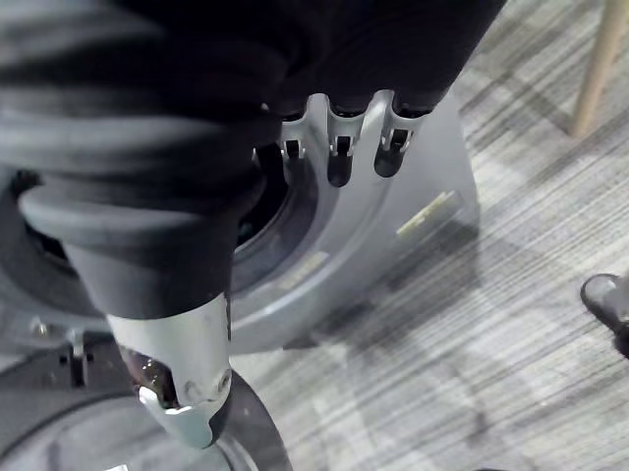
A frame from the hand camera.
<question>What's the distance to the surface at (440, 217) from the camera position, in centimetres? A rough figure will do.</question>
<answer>I'd say 53cm.</answer>
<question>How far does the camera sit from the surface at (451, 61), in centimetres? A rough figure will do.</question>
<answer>7cm or so.</answer>
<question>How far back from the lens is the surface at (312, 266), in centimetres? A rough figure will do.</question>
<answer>44cm from the camera.</answer>
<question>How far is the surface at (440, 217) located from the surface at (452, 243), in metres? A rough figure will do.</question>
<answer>~0.08m</answer>
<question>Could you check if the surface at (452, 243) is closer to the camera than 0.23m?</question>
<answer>No.</answer>
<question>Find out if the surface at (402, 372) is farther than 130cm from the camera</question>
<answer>No.</answer>
